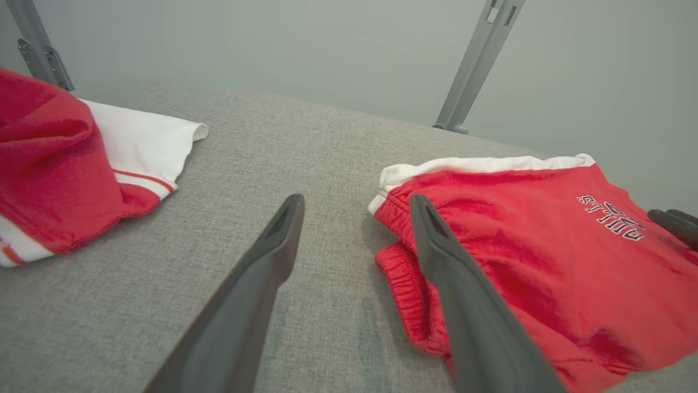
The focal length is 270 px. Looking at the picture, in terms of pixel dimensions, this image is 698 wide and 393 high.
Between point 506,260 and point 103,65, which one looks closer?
point 506,260

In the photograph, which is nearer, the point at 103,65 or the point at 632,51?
the point at 632,51

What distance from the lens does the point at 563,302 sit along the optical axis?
0.123 metres

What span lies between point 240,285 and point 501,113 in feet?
2.329

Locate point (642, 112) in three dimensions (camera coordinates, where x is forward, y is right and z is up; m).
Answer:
(0.575, 0.667, 0.167)

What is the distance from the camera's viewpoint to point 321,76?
23.81 inches

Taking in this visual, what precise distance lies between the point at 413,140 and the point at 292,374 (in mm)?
249

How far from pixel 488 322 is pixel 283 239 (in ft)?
0.189

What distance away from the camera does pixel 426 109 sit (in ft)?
2.076

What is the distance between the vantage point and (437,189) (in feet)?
0.536

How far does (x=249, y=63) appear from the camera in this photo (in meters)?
0.603

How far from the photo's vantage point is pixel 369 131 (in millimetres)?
299

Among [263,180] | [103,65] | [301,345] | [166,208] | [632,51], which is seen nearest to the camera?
[301,345]

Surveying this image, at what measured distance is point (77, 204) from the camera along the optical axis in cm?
14.7

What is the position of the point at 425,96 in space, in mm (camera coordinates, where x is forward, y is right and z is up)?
(611, 172, 207)

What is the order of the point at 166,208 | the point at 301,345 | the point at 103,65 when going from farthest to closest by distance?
1. the point at 103,65
2. the point at 166,208
3. the point at 301,345

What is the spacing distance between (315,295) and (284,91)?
0.586 meters

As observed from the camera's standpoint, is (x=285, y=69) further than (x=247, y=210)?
Yes

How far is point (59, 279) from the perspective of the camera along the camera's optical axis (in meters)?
0.130

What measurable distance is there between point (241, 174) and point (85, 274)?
0.355ft

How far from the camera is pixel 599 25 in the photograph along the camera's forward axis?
1.594ft

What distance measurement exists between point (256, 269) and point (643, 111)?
0.878 m

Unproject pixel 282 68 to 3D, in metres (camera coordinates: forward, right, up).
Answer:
(0.603, -0.156, 0.269)
